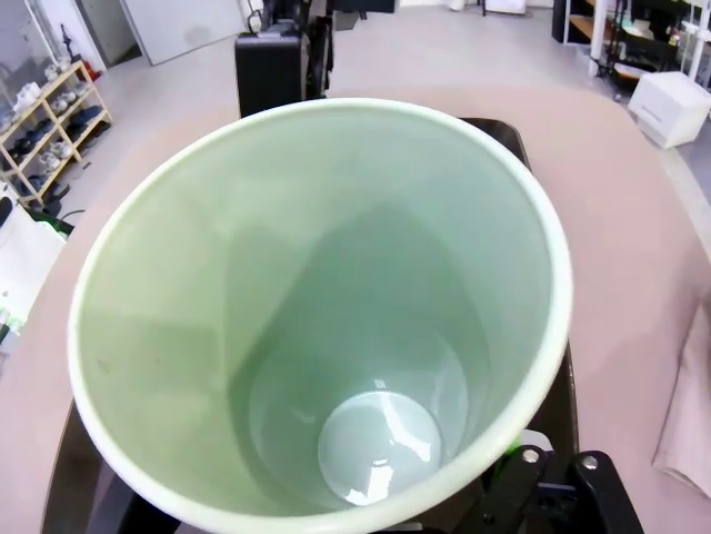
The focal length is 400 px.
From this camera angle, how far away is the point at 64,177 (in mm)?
2235

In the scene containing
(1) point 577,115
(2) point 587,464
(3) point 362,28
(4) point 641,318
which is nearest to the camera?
(2) point 587,464

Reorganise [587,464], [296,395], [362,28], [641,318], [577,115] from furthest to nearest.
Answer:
[362,28]
[577,115]
[641,318]
[296,395]
[587,464]

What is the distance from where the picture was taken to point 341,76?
2.275m

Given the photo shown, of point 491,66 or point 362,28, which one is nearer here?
point 491,66

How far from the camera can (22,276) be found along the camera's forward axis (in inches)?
16.04

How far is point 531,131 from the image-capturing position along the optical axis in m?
0.324

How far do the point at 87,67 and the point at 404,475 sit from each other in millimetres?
5210

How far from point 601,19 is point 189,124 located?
244.5 centimetres

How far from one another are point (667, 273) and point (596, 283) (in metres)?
0.061

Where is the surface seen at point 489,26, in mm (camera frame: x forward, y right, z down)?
(2555, 979, -1904)

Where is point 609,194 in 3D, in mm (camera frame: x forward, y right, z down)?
(269, 194, -64)

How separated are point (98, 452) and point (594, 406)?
0.975ft

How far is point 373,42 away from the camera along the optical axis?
254.3cm

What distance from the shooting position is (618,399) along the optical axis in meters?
0.183

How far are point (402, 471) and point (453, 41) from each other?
2.882 m

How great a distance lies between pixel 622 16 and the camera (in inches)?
61.09

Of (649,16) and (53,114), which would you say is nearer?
(649,16)

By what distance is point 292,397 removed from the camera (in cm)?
15.1

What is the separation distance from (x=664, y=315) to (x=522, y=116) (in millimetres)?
227

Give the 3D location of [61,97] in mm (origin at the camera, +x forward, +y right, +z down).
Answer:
(2085, -2114, -1264)

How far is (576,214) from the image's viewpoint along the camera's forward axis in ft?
0.859

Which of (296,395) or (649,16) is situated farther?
(649,16)
